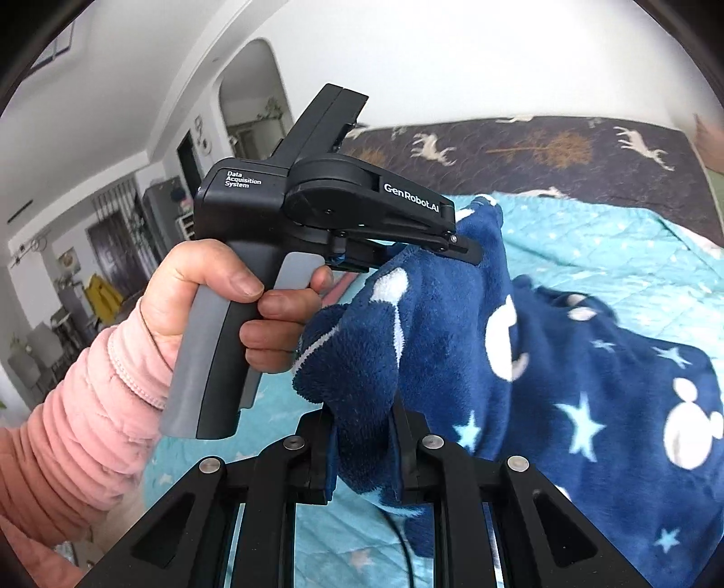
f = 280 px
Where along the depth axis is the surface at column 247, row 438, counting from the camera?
approx. 27.3 centimeters
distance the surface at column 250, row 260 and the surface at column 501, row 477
approx. 13.1 centimeters
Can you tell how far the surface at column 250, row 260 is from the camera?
approx. 12.1 centimeters
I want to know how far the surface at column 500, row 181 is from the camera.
approx. 85.5 centimeters
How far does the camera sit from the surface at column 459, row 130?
approx. 100.5 centimeters
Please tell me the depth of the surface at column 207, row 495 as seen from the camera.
approx. 5.1 centimeters
